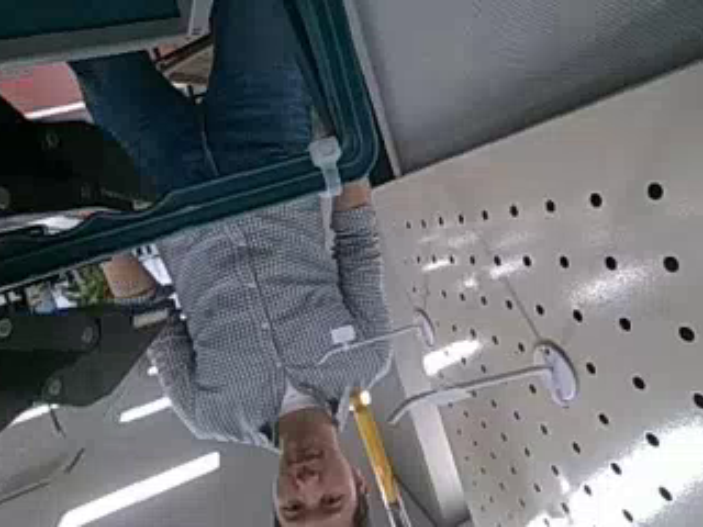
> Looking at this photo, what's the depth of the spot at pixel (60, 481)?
359.7 cm
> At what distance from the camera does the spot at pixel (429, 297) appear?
40.6 cm
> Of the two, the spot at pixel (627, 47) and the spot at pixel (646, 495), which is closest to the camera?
the spot at pixel (627, 47)
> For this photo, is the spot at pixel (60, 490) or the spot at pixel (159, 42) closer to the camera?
the spot at pixel (159, 42)
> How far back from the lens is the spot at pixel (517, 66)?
26.5 cm
